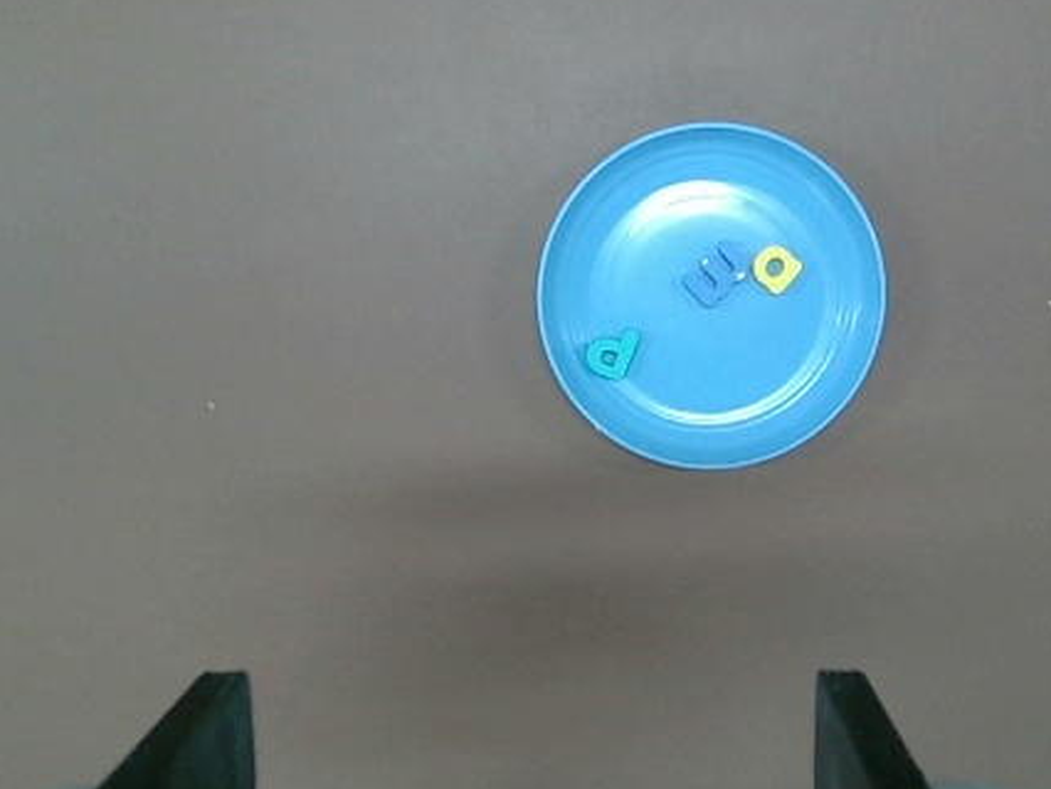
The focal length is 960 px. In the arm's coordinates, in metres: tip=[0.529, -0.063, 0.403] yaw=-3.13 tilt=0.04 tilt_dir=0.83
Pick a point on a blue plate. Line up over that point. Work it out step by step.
Blue plate: pixel (736, 395)
Spot straight below the gripper: (599, 357)
Gap right in the image ≈ 0.081 m
Gap up in the image ≈ -0.024 m
Image right, in the arm's axes = (cos(yaw), sin(yaw)) = (cos(-3.13), sin(-3.13)) = (-1.000, -0.012)
Image up, in the arm's axes = (-sin(yaw), cos(yaw)) = (0.012, -1.000)
Move = gap right × image right + gap up × image up = 0.081 × (-1.000, -0.012) + (-0.024) × (0.012, -1.000) = (-0.081, 0.023) m
Target = tip + move = (0.529, -0.063) + (-0.081, 0.023) = (0.448, -0.040) m
Length of the move = √((-0.081)² + 0.023²) = 0.084 m
Lined up to begin with (within 0.02 m)? 0.084 ≥ 0.02, so no
